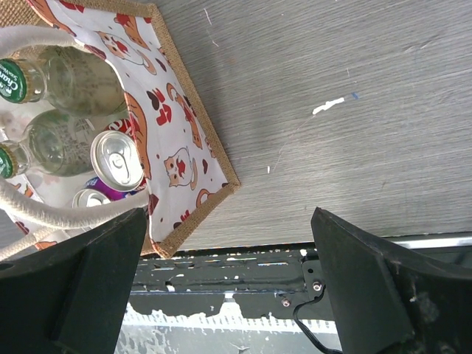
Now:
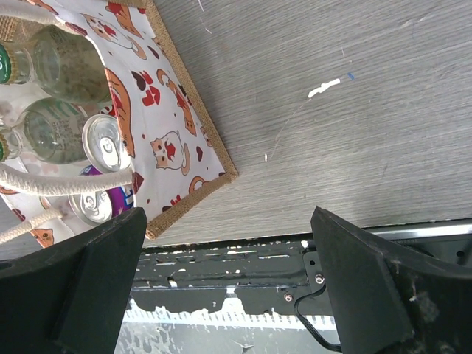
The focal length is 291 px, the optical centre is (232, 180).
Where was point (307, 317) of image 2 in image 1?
[303, 321]
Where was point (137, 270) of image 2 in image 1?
[135, 273]
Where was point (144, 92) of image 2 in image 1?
[158, 112]
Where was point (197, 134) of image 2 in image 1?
[202, 147]
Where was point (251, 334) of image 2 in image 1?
[247, 337]
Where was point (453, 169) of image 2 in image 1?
[447, 187]
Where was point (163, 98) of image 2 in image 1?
[174, 115]
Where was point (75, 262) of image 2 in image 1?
on the gripper
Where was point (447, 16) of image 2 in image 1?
[447, 45]
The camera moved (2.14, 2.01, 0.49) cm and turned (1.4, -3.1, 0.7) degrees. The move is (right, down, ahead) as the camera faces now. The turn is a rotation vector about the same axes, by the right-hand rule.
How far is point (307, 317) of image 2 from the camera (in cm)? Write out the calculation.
Match in image 1: (303, 321)
Lens distortion: small
Without the rotation = (303, 321) rotated by (-1.4, 3.1, -0.7) degrees = (323, 331)
Disparity in x = 323 - 307 = 16 px
Pixels from centre = 323 - 232 = 91 px
Depth = (focal length × move right - pixels from centre × move ahead) / disparity = (291 × 2.14 - 91 × 0.49) / 16 = (622.74 - 44.59) / 16 = 578.15 / 16 = 36.1 cm
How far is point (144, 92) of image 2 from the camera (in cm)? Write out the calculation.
Match in image 1: (158, 112)
Lens distortion: small
Without the rotation = (158, 112) rotated by (-1.4, 3.1, -0.7) degrees = (174, 121)
Disparity in x = 174 - 144 = 30 px
Pixels from centre = 174 - 232 = -58 px
Depth = (focal length × move right - pixels from centre × move ahead) / disparity = (291 × 2.14 - (-58) × 0.49) / 30 = (622.74 - (-28.42)) / 30 = 651.16 / 30 = 21.7 cm
